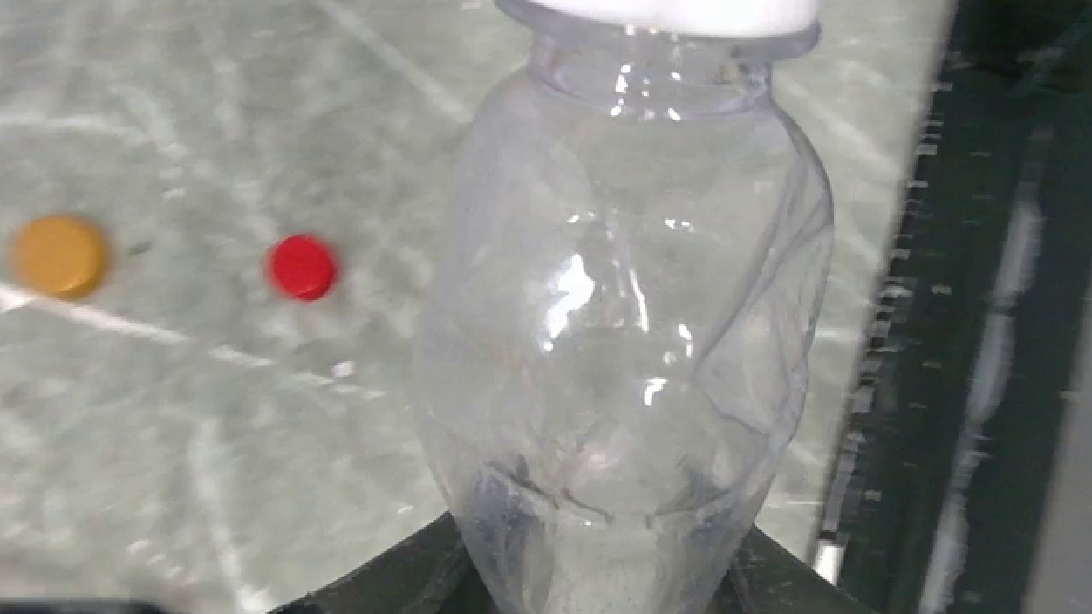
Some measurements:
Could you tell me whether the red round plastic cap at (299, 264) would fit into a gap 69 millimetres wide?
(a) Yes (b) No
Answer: a
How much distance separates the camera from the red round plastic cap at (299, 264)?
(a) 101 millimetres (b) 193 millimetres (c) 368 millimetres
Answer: c
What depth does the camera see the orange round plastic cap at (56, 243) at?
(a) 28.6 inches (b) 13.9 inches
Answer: b
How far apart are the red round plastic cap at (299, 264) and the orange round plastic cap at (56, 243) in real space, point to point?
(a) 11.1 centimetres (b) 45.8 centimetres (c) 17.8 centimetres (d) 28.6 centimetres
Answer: a
